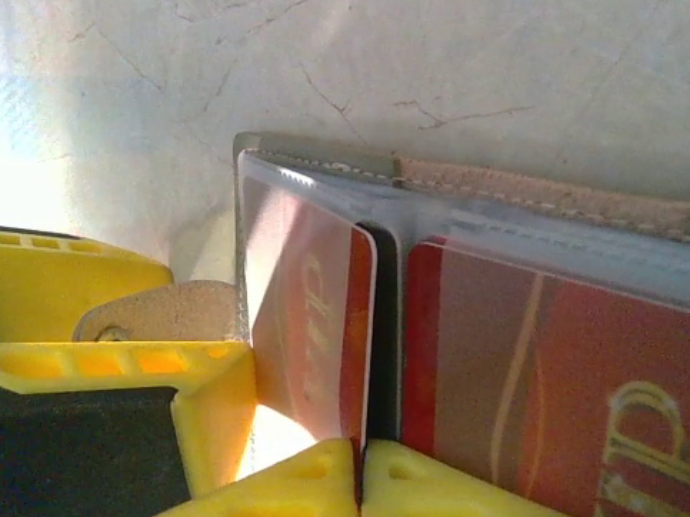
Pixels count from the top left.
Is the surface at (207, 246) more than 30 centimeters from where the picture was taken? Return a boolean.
false
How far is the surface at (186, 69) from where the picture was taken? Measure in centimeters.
15.3 centimeters from the camera.
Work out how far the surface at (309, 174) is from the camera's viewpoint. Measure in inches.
The camera is 4.3 inches from the surface at (309, 174).
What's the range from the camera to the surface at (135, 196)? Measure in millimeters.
It's roughly 200 millimeters from the lens.
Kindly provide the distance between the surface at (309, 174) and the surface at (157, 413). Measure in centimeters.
I get 5.2 centimeters.
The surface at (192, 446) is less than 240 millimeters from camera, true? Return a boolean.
true
